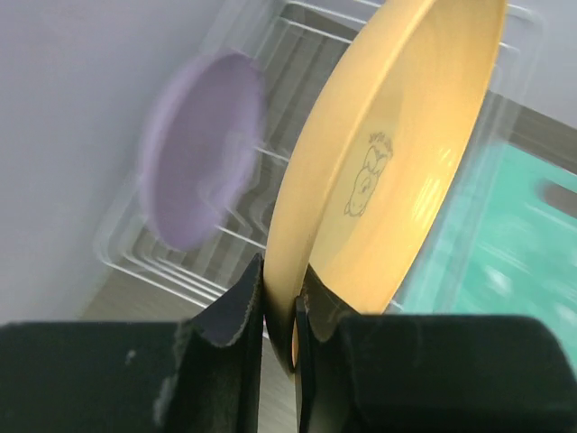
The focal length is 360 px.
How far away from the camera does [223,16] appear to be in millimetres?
416

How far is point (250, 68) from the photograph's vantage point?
1.115 feet

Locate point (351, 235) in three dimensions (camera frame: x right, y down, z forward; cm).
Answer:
(3.5, 1.0, 20.3)

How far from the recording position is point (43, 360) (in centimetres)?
3.1

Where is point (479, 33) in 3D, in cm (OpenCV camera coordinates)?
(9.5, -9.2, 17.5)

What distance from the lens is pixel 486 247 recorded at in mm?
409

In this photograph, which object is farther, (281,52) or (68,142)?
(281,52)

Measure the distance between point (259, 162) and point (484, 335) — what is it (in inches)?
16.77

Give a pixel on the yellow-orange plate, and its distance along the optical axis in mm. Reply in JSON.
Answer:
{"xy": [397, 180], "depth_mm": 221}

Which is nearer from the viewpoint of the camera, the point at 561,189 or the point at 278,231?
the point at 278,231

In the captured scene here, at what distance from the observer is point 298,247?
0.323 feet

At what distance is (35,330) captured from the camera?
0.109 feet

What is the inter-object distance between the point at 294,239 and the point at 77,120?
0.994ft

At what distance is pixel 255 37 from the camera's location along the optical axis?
0.475 m

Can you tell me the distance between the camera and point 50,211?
1.104 ft

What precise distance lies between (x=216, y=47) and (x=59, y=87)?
0.205m

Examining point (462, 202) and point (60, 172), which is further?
point (462, 202)

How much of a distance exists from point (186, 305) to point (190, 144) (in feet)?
0.646

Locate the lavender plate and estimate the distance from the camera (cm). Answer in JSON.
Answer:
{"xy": [203, 162], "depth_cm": 35.8}
